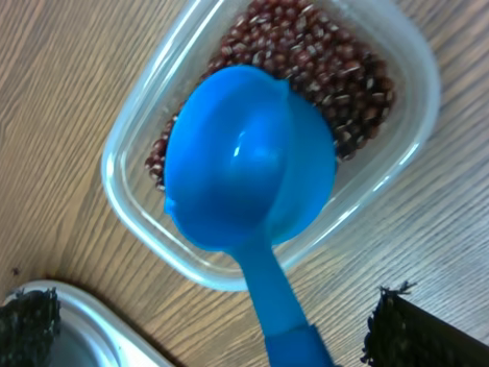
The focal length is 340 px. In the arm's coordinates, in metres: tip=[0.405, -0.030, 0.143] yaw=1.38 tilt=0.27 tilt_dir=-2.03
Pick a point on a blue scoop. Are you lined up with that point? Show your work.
Blue scoop: at (250, 166)
Spot straight below the gripper: (265, 191)
Gap right in the image ≈ -0.008 m
Gap up in the image ≈ 0.012 m
Image right, in the arm's axes = (cos(yaw), sin(yaw)) = (cos(1.38), sin(1.38)) = (0.190, 0.982)
Image up, in the arm's axes = (-sin(yaw), cos(yaw)) = (-0.982, 0.190)
Move = gap right · image right + gap up · image up = -0.008 · (0.190, 0.982) + 0.012 · (-0.982, 0.190) = (-0.013, -0.006) m
New position = tip + move = (0.405, -0.030) + (-0.013, -0.006) = (0.392, -0.036) m
Distance to move = √((-0.013)² + (-0.006)²) = 0.014 m
Lined up (within 0.02 m)? 0.014 < 0.02, so yes
